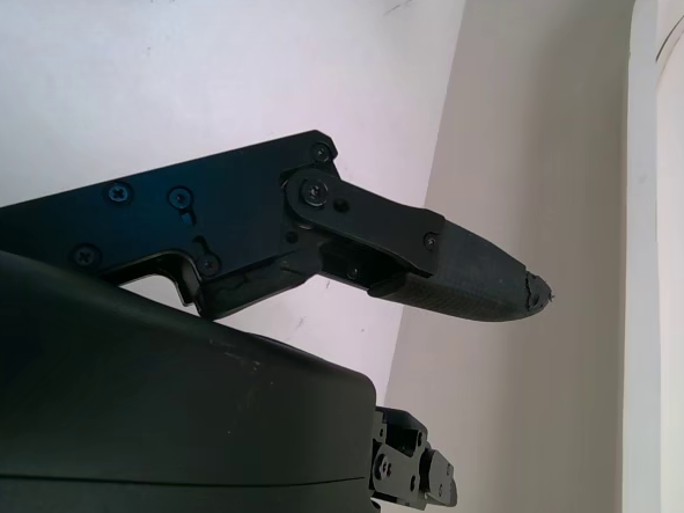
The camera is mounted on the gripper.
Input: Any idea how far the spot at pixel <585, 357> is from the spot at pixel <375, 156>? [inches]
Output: Around 12.2in, point to point.
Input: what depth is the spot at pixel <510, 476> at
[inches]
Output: It's roughly 18.4in from the lens.
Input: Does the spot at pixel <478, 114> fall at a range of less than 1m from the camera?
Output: Yes
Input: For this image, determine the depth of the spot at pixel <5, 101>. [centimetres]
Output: About 20.4cm from the camera.
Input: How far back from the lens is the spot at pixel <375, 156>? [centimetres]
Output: Depth: 48.1cm.
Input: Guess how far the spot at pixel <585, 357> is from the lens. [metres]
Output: It's 0.482m away.
